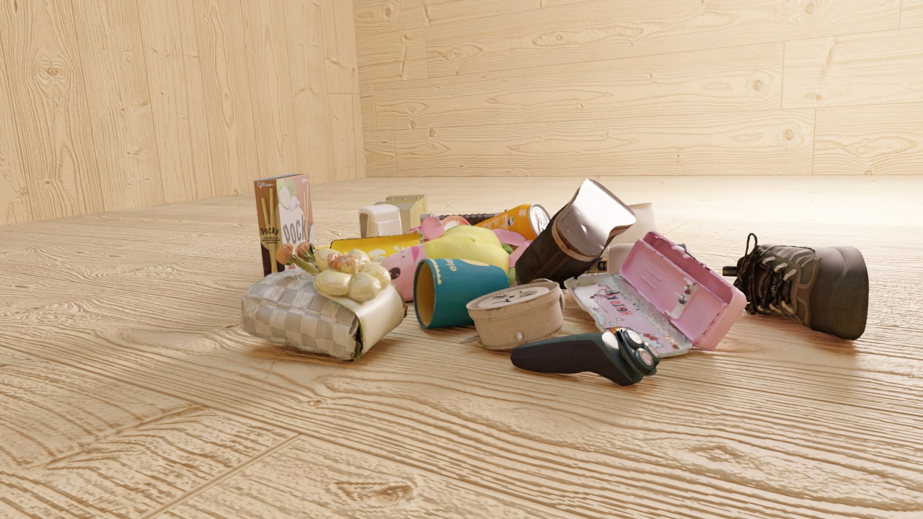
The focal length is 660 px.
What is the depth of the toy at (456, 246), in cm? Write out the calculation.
Opposite edges: (391, 277), (530, 240)
Real size parallel to the image plane ≈ 20.8 cm
Apparent size = √((530 − 391)² + (277 − 240)²) = 144 px
Distance = focal length × real size / apparent size = 660 × 20.8 / 144 = 95.3 cm
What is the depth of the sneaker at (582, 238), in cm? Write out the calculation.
Opposite edges: (603, 186), (517, 284)
Real size parallel to the image plane ≈ 18.4 cm
Apparent size = √((603 − 517)² + (284 − 186)²) = 130 px
Distance = focal length × real size / apparent size = 660 × 18.4 / 130 = 93.4 cm
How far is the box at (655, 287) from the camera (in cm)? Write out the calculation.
Opposite edges: (565, 282), (746, 304)
Real size parallel to the image plane ≈ 20.7 cm
Apparent size = √((746 − 565)² + (304 − 282)²) = 182 px
Distance = focal length × real size / apparent size = 660 × 20.7 / 182 = 75.1 cm
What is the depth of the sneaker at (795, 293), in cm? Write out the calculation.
Opposite edges: (722, 274), (868, 294)
Real size parallel to the image plane ≈ 16.9 cm
Apparent size = √((868 − 722)² + (294 − 274)²) = 147 px
Distance = focal length × real size / apparent size = 660 × 16.9 / 147 = 75.9 cm
